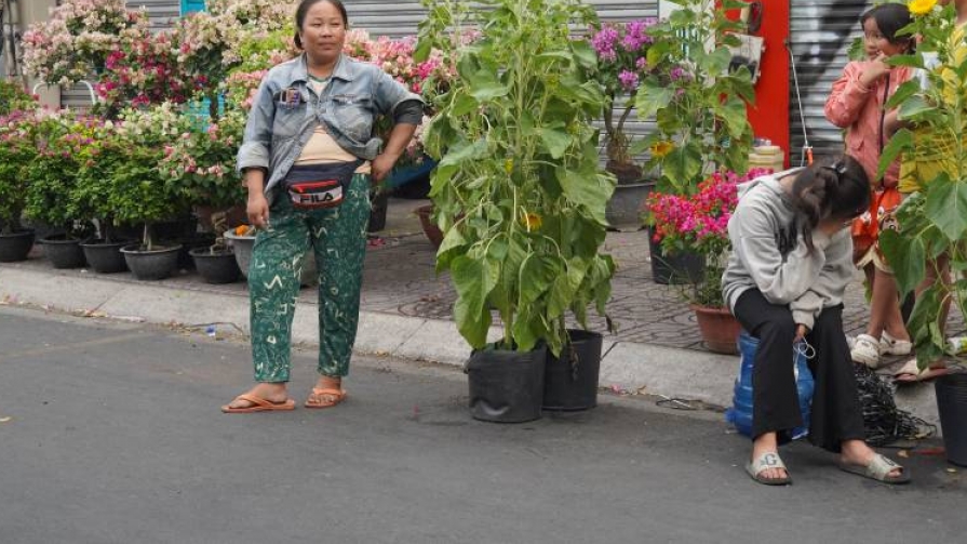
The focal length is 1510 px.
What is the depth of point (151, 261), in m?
9.703
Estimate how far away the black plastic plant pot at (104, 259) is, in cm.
999.2
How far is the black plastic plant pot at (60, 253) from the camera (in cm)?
1025.8
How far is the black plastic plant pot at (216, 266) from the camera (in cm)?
946.9
